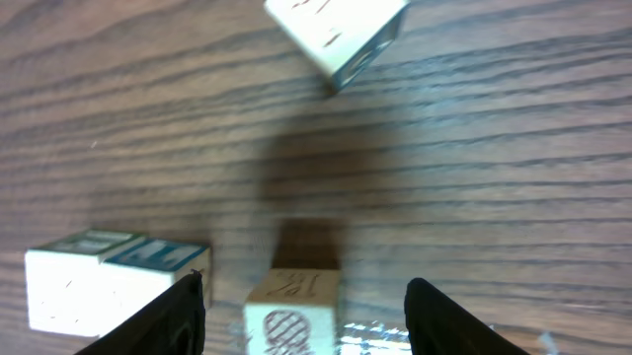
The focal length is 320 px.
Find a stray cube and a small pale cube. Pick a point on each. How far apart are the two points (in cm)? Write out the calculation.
Stray cube: at (64, 285), depth ~ 11.6 cm
Small pale cube: at (143, 270), depth ~ 11.1 cm
Offset across the image ~ 3.3 cm
Depth offset = 11.6 - 11.1 = 0.5 cm
Total distance = sqrt(offset across the image**2 + depth offset**2) = sqrt(3.3**2 + 0.5**2) = 3.3 cm
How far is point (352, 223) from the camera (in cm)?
12.7
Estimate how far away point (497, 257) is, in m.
0.12
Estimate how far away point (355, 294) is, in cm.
13.0
